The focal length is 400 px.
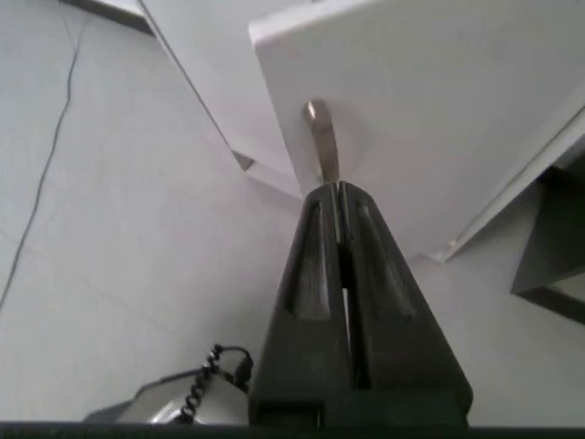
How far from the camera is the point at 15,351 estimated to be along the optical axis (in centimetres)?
110.9

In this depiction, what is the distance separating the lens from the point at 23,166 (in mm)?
1237

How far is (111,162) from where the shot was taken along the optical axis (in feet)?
3.811

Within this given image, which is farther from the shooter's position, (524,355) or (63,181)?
(63,181)

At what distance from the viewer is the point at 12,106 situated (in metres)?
1.321

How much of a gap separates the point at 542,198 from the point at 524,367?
38.8 centimetres

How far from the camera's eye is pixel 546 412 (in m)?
0.759

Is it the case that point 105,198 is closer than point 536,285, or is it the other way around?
point 536,285

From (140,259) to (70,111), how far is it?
54.6 cm

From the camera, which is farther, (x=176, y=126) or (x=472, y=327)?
(x=176, y=126)

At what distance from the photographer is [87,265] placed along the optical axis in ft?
3.724

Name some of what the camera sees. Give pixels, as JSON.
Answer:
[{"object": "door handle", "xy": [318, 128]}]

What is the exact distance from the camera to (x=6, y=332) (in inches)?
44.60

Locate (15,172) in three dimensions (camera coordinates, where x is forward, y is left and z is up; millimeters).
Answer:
(1242, 846, 144)

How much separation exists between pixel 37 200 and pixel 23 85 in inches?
16.68

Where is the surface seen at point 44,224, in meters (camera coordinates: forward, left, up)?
(1.192, 0.728, -0.016)

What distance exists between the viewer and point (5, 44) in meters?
1.416

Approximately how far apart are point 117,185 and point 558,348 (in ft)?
3.777
